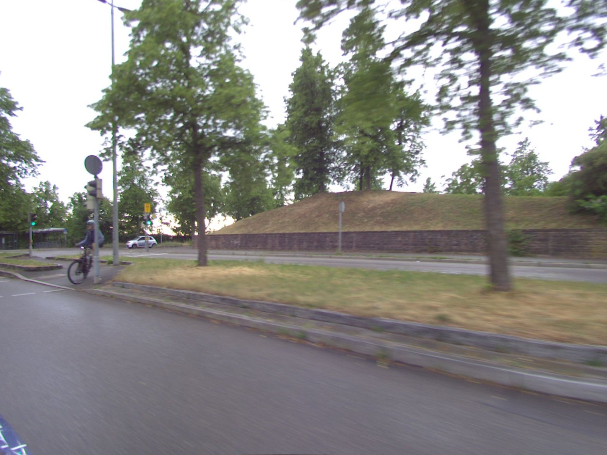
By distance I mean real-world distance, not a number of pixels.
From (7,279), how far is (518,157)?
215 feet

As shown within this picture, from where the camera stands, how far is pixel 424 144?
114 feet

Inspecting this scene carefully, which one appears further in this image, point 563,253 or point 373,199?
point 373,199

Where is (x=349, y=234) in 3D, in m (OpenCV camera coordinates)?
(2.85, 0.40, 23.64)

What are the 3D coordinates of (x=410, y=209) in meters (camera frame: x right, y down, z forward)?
(7.15, -1.21, 25.69)

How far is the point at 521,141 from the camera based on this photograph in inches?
2380

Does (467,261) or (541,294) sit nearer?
(541,294)

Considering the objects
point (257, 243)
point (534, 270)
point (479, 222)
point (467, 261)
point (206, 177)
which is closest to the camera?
point (534, 270)

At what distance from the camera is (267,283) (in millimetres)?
8236

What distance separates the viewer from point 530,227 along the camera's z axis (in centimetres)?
1870

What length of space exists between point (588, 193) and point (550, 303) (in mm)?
15512

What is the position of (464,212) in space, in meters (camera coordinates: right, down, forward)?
(9.30, -0.84, 22.35)

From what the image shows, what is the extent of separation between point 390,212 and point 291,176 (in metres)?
16.2

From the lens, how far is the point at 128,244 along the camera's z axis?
151 feet

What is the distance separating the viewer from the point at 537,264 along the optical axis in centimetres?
1451

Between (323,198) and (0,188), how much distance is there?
2300 cm

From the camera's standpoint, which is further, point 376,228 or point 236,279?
point 376,228

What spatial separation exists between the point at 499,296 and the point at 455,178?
3260cm

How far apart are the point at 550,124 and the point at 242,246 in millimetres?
23510

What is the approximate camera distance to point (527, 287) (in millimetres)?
6450

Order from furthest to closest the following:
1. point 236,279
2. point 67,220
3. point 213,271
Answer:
1. point 67,220
2. point 213,271
3. point 236,279

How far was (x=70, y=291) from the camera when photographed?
10.3 meters

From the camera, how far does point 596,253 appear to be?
16.3 m
